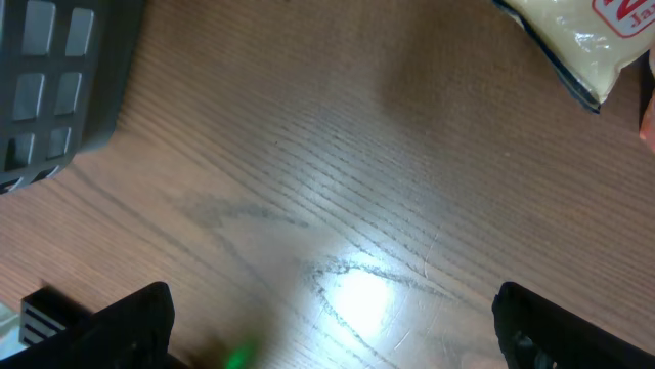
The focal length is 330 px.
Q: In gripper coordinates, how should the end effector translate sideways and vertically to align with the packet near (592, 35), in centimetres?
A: Right by 10.6 centimetres, then up by 6.8 centimetres
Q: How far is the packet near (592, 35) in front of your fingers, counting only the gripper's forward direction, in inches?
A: 2.9 inches
